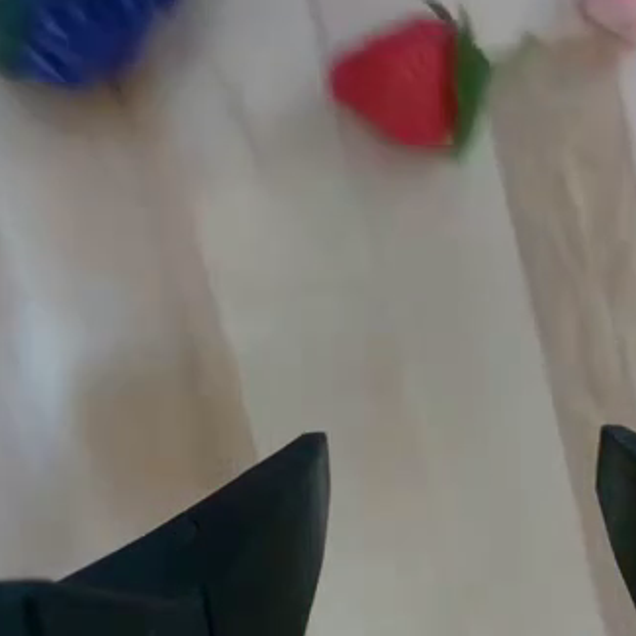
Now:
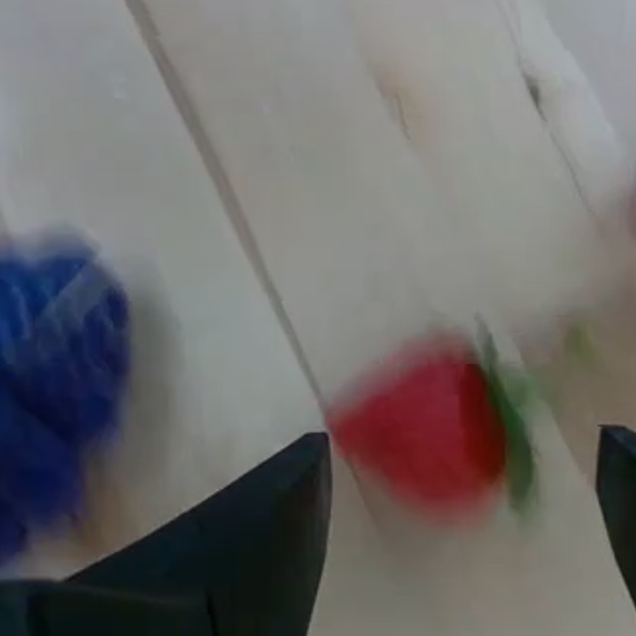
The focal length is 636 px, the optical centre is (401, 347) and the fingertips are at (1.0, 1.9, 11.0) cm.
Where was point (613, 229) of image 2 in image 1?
[565, 0]
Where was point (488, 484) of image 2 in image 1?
[439, 137]
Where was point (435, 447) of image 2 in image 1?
[406, 110]
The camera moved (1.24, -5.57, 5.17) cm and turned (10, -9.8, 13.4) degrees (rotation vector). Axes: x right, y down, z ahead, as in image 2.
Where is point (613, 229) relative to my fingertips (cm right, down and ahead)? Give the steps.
Same point in image 1: (565, 0)
Lens distortion: small
With the camera's turn undone = (565, 0) rotated by (-10, 9.8, -13.4) degrees = (596, 81)
Parallax in y = 81 - 229 = -148 px
Pixels from centre = 81 - 347 = -266 px
Depth = (focal length · move down - pixels from centre · move ahead) / parallax = (636 · (-5.57) - (-266) · 5.17) / (-148) = (-3542.52 - (-1375.22)) / (-148) = -2167.3 / (-148) = 14.6 cm
Right of the camera = (x - centre x) · depth / focal length = (613 - 401) · 14.6 / 636 = 4.9 cm
Down from the camera = (y - centre y) · depth / focal length = (229 - 347) · 14.6 / 636 = -2.7 cm
Offset = (right, down, depth) - fingertips = (4.9, -2.7, 14.6) - (1.0, 1.9, 11.0) = (3.9, -4.6, 3.6) cm
Between the fingers? no
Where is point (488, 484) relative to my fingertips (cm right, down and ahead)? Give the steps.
Same point in image 1: (439, 137)
Lens distortion: small
With the camera's turn undone = (439, 137) rotated by (-10, 9.8, -13.4) degrees = (509, 236)
Parallax in y = 236 - 484 = -248 px
Pixels from centre = 236 - 347 = -111 px
Depth = (focal length · move down - pixels from centre · move ahead) / parallax = (636 · (-5.57) - (-111) · 5.17) / (-248) = (-3542.52 - (-573.87)) / (-248) = -2968.65 / (-248) = 12.0 cm
Right of the camera = (x - centre x) · depth / focal length = (488 - 401) · 12.0 / 636 = 1.6 cm
Down from the camera = (y - centre y) · depth / focal length = (484 - 347) · 12.0 / 636 = 2.6 cm
Offset = (right, down, depth) - fingertips = (1.6, 2.6, 12.0) - (1.0, 1.9, 11.0) = (0.6, 0.7, 1.0) cm
Between the fingers? maybe
